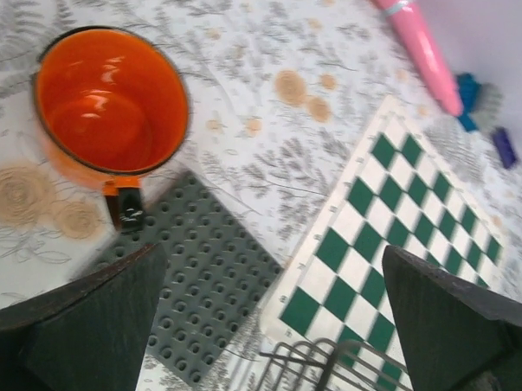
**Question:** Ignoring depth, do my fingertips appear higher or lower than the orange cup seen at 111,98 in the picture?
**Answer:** lower

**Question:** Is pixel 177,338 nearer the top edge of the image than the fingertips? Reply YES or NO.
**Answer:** NO

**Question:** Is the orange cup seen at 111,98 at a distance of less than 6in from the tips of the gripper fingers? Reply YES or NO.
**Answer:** NO

